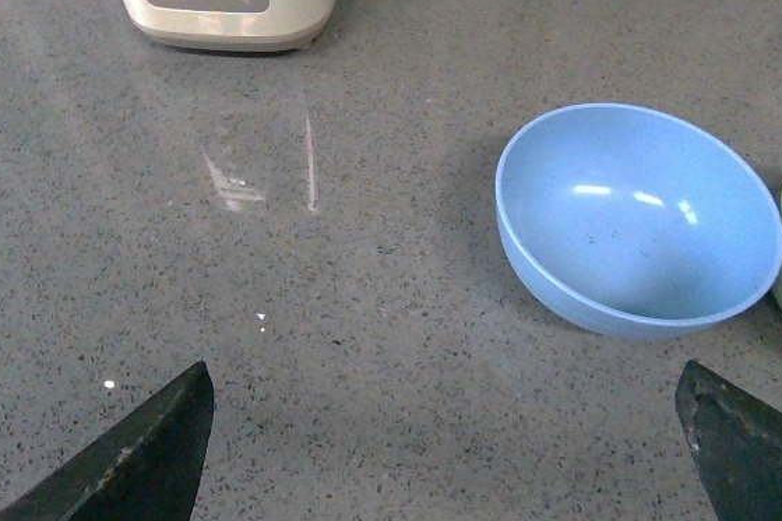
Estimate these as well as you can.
How far across, left or right, is the blue bowl located at (640,215) from the jaws? Right 133 mm
Is the gripper going to be short of the blue bowl located at (640,215) even after moving 290 mm in the direction it points? (Y/N) N
